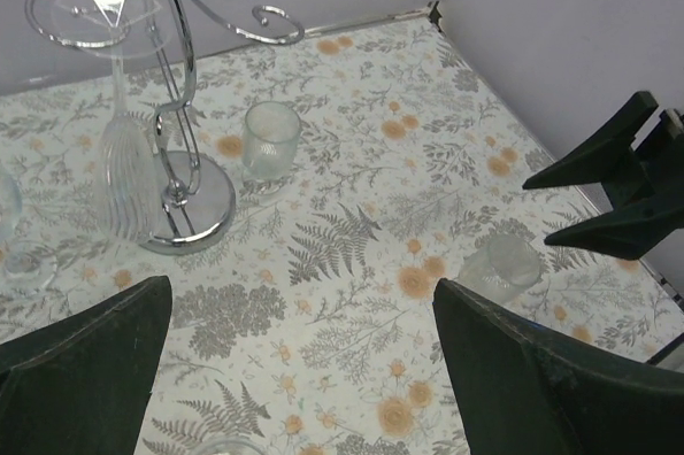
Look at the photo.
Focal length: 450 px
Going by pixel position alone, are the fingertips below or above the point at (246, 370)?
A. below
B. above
B
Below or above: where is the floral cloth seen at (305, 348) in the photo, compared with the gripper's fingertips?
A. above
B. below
B
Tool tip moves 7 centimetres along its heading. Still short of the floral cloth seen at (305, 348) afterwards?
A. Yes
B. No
A
